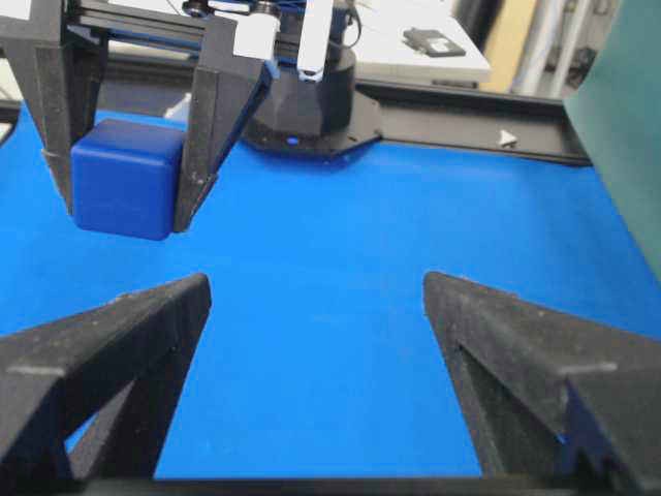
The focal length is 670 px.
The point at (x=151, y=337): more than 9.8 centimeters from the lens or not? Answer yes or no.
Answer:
Yes.
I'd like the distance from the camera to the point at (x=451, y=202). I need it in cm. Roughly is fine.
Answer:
71 centimeters.
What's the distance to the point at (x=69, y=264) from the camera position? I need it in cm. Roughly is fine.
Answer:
56 centimeters.
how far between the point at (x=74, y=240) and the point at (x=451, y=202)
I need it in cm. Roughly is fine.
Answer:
37 centimeters.
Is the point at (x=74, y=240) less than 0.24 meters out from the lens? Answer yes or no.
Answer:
No.
